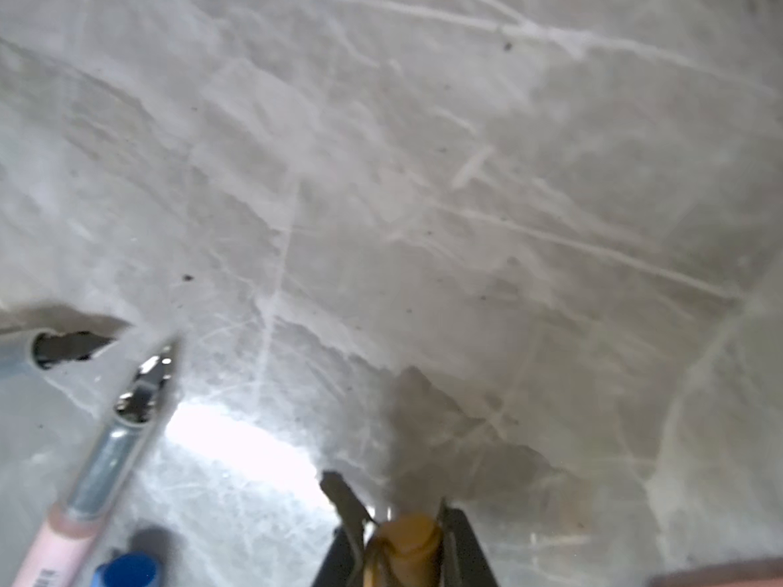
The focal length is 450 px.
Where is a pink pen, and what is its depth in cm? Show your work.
Pixel: (75, 519)
Edges: (53, 505), (99, 531)
Apparent size = √((99 - 53)² + (531 - 505)²) = 53 px
True size ≈ 1.2 cm
Distance = focal length × true size / apparent size = 450 × 1.2 / 53 = 10.2 cm
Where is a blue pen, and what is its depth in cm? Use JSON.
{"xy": [124, 583], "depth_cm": 10.6}
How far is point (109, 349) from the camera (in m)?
0.106
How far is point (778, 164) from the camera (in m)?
0.092
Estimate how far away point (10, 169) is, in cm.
10.1
